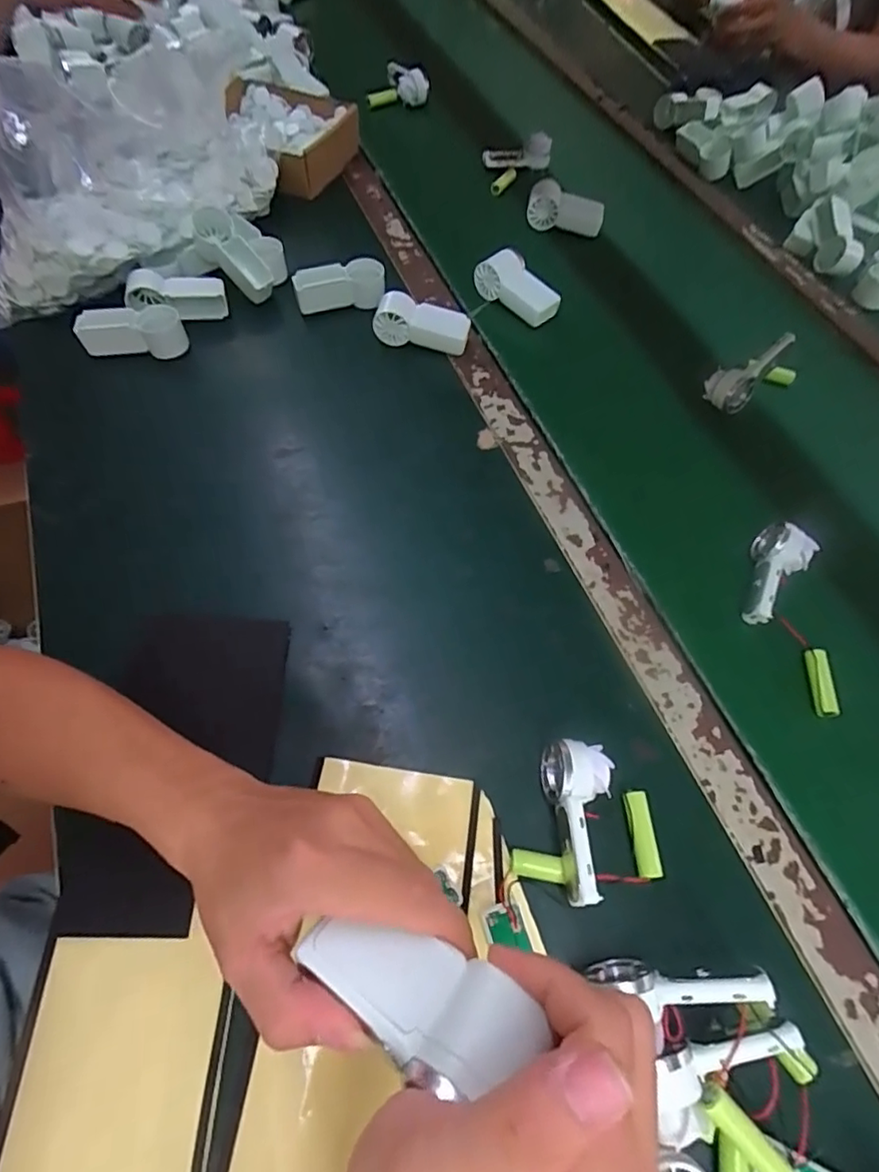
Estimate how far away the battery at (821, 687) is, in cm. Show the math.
Edges: (813, 648), (828, 717)
True size ≈ 5.4 cm
Size in the image = sqrt((828 - 813)^2 + (717 - 648)^2) = 71 px
Focal length ≈ 550 px
Distance from the camera = focal length * true size / size in the image = 550 * 5.4 / 71 = 41.8 cm
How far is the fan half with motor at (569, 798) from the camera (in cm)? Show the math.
Edges: (585, 743), (570, 905)
True size ≈ 10.1 cm
Size in the image = sqrt((585 - 570)^2 + (905 - 743)^2) = 163 px
Distance from the camera = focal length * true size / size in the image = 550 * 10.1 / 163 = 34.1 cm
